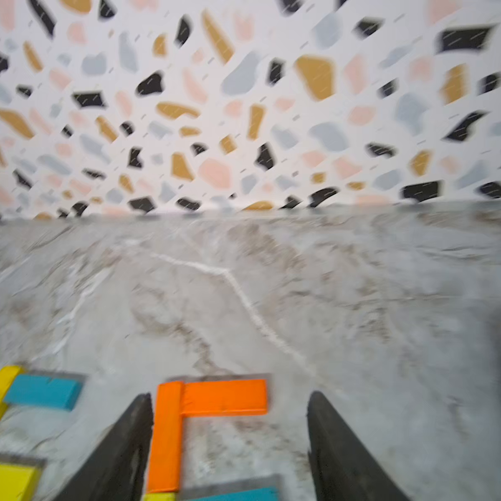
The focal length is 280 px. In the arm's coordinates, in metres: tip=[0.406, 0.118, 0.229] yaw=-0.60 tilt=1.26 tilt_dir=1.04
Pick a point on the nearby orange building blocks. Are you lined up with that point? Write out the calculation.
Nearby orange building blocks: at (164, 433)
Spot straight below the gripper: (278, 497)
Gap right in the image ≈ -0.107 m
Gap up in the image ≈ 0.044 m
Image right, in the arm's axes = (cos(yaw), sin(yaw)) = (cos(-0.60), sin(-0.60)) = (0.825, -0.565)
Image up, in the arm's axes = (-sin(yaw), cos(yaw)) = (0.565, 0.825)
Move = gap right × image right + gap up × image up = -0.107 × (0.825, -0.565) + 0.044 × (0.565, 0.825) = (-0.063, 0.097) m
New position = tip + move = (0.406, 0.118) + (-0.063, 0.097) = (0.343, 0.215) m
Distance to move = √((-0.063)² + 0.097²) = 0.116 m
Lined up (within 0.02 m)? 0.116 ≥ 0.02, so no
